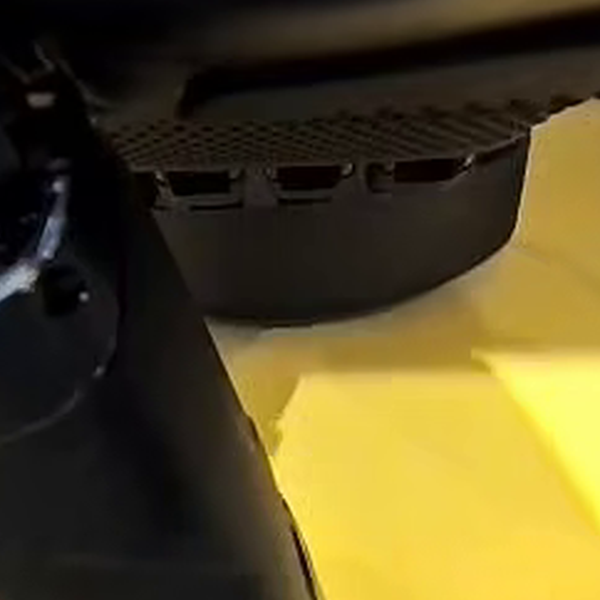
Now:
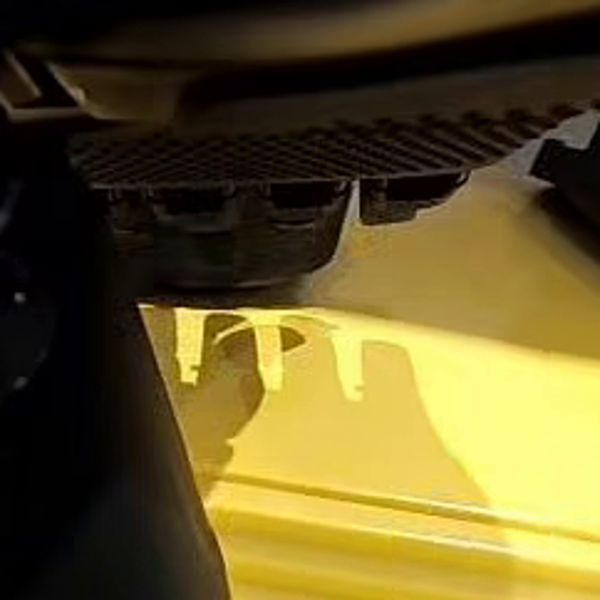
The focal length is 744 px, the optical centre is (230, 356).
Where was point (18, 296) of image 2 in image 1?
on the gripper
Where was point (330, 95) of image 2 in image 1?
on the gripper
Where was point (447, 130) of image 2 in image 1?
on the gripper
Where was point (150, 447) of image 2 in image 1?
on the gripper
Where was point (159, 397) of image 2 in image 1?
on the gripper
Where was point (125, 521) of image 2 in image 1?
on the gripper
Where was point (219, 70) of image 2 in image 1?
on the gripper
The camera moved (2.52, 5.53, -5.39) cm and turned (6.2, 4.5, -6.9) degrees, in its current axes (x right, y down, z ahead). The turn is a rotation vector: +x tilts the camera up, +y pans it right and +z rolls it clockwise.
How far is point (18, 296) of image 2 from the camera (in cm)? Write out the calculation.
In image 1: it moves with the camera, so can't triangulate
Depth ≈ 5.7 cm
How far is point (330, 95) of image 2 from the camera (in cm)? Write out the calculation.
In image 1: it moves with the camera, so can't triangulate
Depth ≈ 5.3 cm
